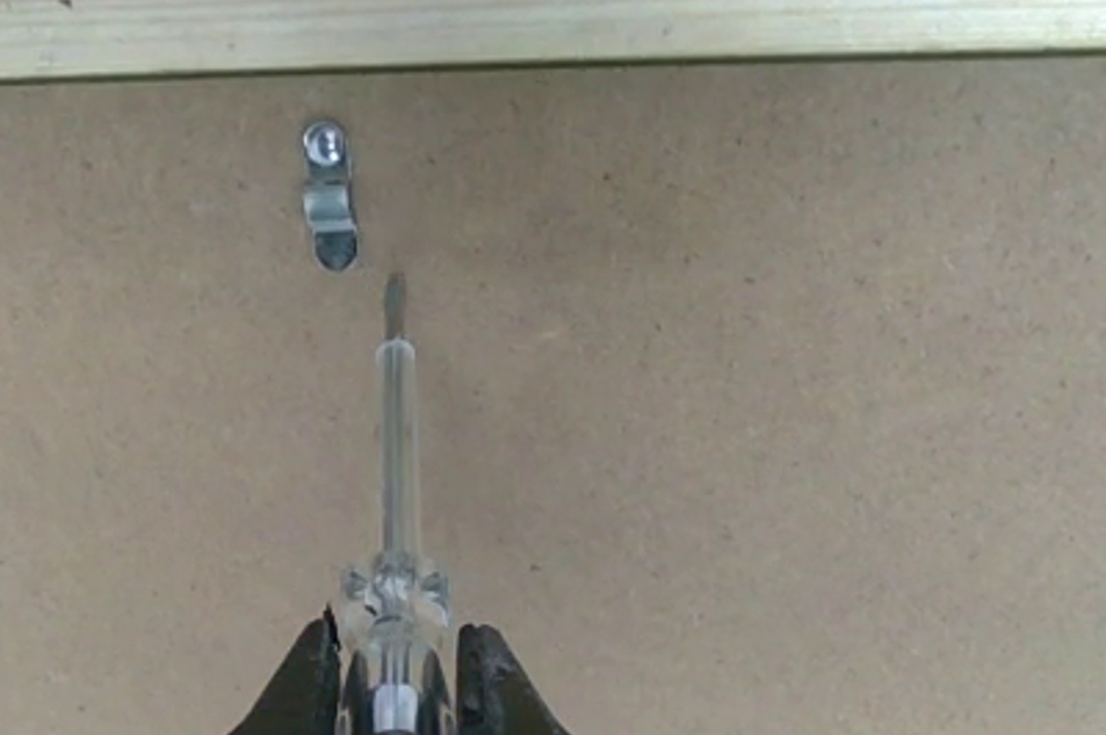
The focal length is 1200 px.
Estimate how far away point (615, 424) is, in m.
0.195
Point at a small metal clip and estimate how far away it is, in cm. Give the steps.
Position in the image: (324, 142)
Opposite edges: (321, 123), (333, 269)
Size in the image = √((333 - 321)² + (269 - 123)²) = 146 px
Actual size ≈ 2.3 cm
Distance = focal length × actual size / size in the image = 1200 × 2.3 / 146 = 18.9 cm
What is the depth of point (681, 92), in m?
0.170
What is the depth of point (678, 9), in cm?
16.6
